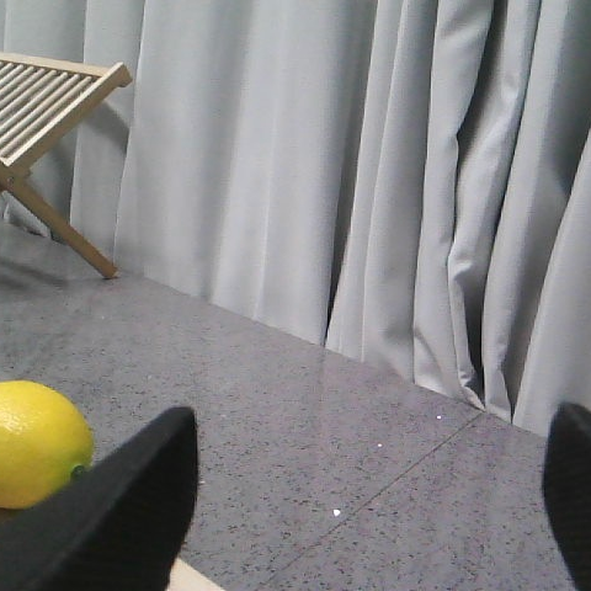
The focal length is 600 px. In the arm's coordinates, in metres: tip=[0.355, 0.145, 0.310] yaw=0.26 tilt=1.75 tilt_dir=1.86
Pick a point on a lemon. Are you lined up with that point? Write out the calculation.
Lemon: at (37, 434)
Where the gripper would land if lowered vertically: below the image
Error right in the image ≈ -0.163 m
Error up in the image ≈ 0.180 m
Image right, in the arm's axes = (cos(yaw), sin(yaw)) = (cos(0.26), sin(0.26)) = (0.966, 0.257)
Image up, in the arm's axes = (-sin(yaw), cos(yaw)) = (-0.257, 0.966)
Move = error right × image right + error up × image up = -0.163 × (0.966, 0.257) + 0.180 × (-0.257, 0.966) = (-0.204, 0.132) m
Target = tip + move = (0.355, 0.145) + (-0.204, 0.132) = (0.151, 0.277) m
Length of the move = √((-0.204)² + 0.132²) = 0.243 m
Lined up (within 0.02 m)? 0.243 ≥ 0.02, so no
